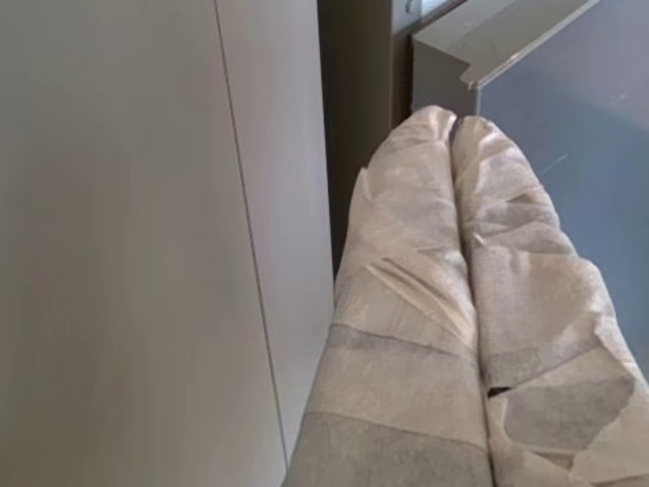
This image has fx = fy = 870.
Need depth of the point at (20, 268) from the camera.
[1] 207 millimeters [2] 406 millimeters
2
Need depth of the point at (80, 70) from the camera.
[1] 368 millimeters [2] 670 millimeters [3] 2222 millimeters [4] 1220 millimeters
1
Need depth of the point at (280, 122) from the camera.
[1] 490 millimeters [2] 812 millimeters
1
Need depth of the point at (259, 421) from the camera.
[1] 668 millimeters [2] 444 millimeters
1
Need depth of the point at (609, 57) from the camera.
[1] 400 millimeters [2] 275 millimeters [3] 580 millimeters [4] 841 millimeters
3
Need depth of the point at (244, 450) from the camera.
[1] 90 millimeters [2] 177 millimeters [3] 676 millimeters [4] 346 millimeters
3
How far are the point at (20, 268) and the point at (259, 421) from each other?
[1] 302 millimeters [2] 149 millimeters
1
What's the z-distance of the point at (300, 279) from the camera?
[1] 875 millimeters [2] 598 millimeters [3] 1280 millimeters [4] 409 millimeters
2
